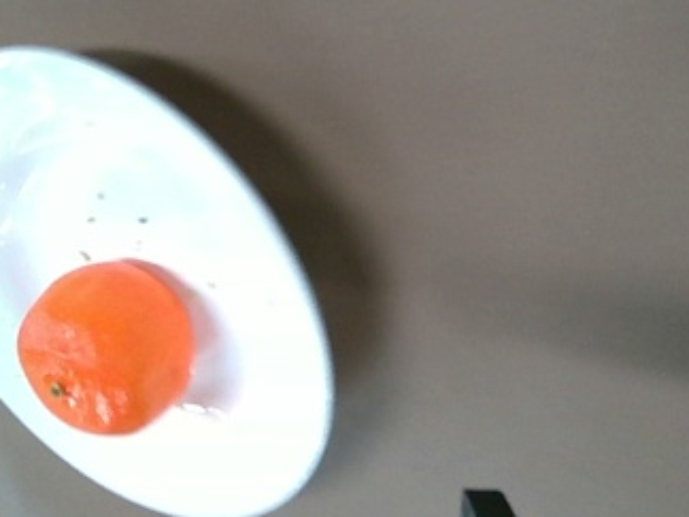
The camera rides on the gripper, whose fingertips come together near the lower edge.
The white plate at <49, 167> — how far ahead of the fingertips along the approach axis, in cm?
20.0 centimetres.
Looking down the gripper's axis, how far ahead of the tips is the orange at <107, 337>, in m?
0.158 metres.
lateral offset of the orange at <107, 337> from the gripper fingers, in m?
Left 0.055 metres.
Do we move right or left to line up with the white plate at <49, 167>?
Left.
